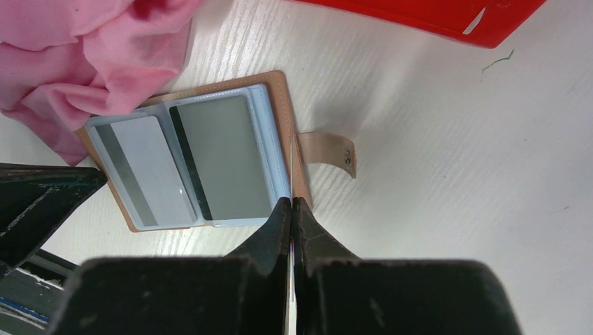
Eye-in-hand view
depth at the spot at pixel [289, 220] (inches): 4.3
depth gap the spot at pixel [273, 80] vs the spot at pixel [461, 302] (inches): 6.0
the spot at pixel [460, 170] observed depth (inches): 7.5
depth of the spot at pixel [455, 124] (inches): 7.0
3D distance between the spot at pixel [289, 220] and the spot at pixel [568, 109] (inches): 6.7
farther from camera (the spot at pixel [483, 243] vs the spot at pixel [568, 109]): spot at pixel [483, 243]
